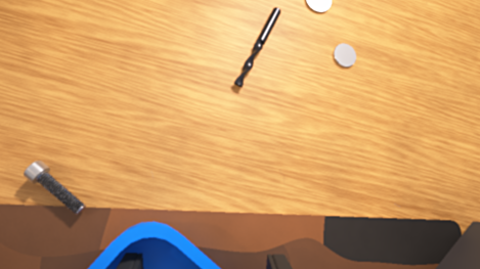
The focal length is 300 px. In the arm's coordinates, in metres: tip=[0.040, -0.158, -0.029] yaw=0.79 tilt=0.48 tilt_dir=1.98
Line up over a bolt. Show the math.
Bolt: at (42, 177)
Going straight down, the gripper lands at: (198, 261)
Error right in the picture ≈ -0.092 m
Error up in the picture ≈ 0.050 m
Picture right, in the arm's axes = (cos(yaw), sin(yaw)) = (cos(0.79), sin(0.79)) = (0.704, 0.710)
Picture up, in the arm's axes = (-sin(yaw), cos(yaw)) = (-0.710, 0.704)
Move = error right × picture right + error up × picture up = -0.092 × (0.704, 0.710) + 0.050 × (-0.710, 0.704) = (-0.100, -0.030) m
Target = tip + move = (0.040, -0.158) + (-0.100, -0.030) = (-0.060, -0.188) m
Distance to move = √((-0.100)² + (-0.030)²) = 0.104 m
Lined up already (within 0.02 m)? 0.104 ≥ 0.02, so no
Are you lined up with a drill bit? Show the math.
Drill bit: at (258, 45)
Going straight down, the gripper lands at: (198, 261)
Error right in the picture ≈ 0.040 m
Error up in the picture ≈ 0.151 m
Picture right, in the arm's axes = (cos(yaw), sin(yaw)) = (cos(0.79), sin(0.79)) = (0.704, 0.710)
Picture up, in the arm's axes = (-sin(yaw), cos(yaw)) = (-0.710, 0.704)
Move = error right × picture right + error up × picture up = 0.040 × (0.704, 0.710) + 0.151 × (-0.710, 0.704) = (-0.079, 0.135) m
Target = tip + move = (0.040, -0.158) + (-0.079, 0.135) = (-0.039, -0.023) m
Distance to move = √((-0.079)² + 0.135²) = 0.156 m
Lined up (within 0.02 m)? 0.156 ≥ 0.02, so no
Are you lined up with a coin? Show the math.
Coin: at (344, 55)
Going straight down, the gripper lands at: (198, 261)
Error right in the picture ≈ 0.112 m
Error up in the picture ≈ 0.154 m
Picture right, in the arm's axes = (cos(yaw), sin(yaw)) = (cos(0.79), sin(0.79)) = (0.704, 0.710)
Picture up, in the arm's axes = (-sin(yaw), cos(yaw)) = (-0.710, 0.704)
Move = error right × picture right + error up × picture up = 0.112 × (0.704, 0.710) + 0.154 × (-0.710, 0.704) = (-0.030, 0.188) m
Target = tip + move = (0.040, -0.158) + (-0.030, 0.188) = (0.010, 0.030) m
Distance to move = √((-0.030)² + 0.188²) = 0.190 m
Lined up (within 0.02 m)? 0.190 ≥ 0.02, so no
